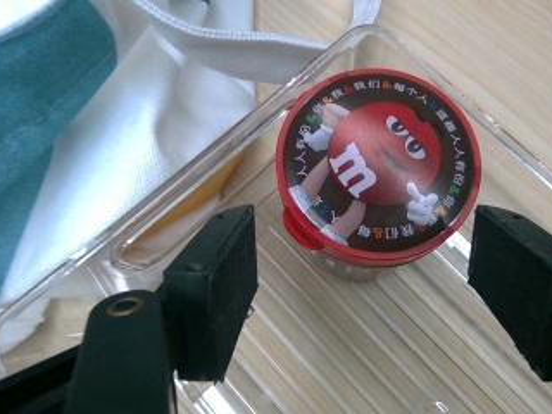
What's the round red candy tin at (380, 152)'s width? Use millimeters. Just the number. 63
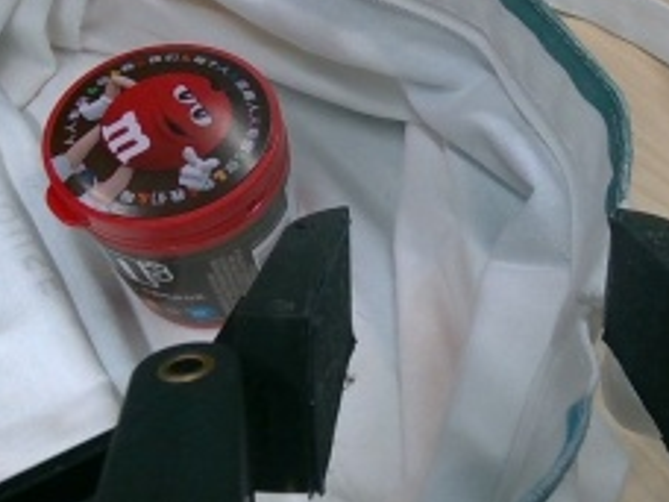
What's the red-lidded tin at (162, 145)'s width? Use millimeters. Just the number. 69
